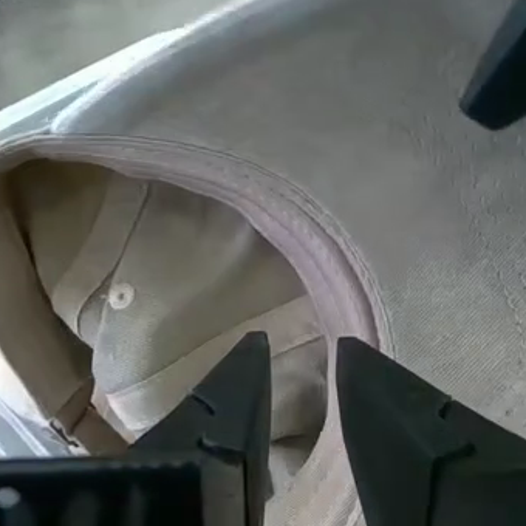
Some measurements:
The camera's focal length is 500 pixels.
Q1. how much left or right till im lined up with the beige hat @ (x=266, y=187)
A1. left: 0.4 in

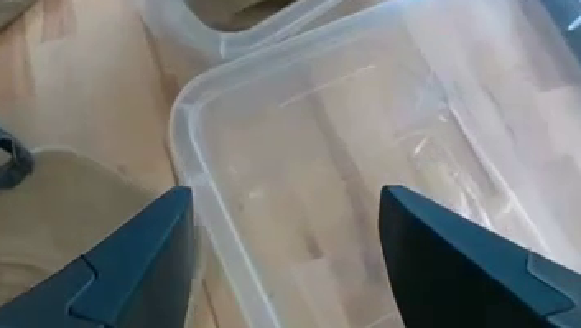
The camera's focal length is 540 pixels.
Q2. how much left or right till im lined up with the beige hat @ (x=20, y=231)
A2. left: 6.3 in

